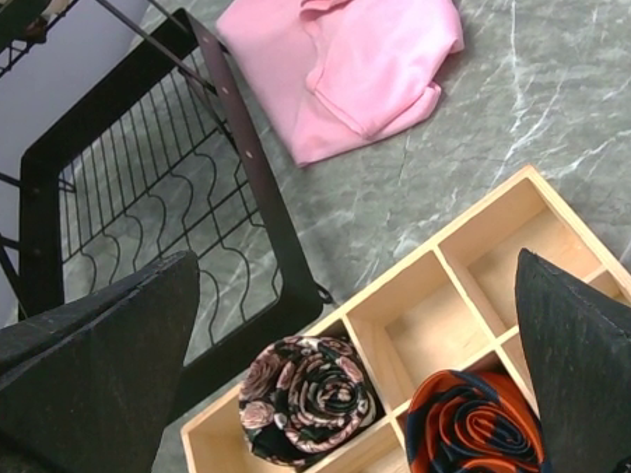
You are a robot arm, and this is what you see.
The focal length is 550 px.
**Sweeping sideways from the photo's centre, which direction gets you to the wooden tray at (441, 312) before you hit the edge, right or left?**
Right.

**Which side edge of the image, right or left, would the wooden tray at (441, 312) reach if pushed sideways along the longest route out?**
Left.

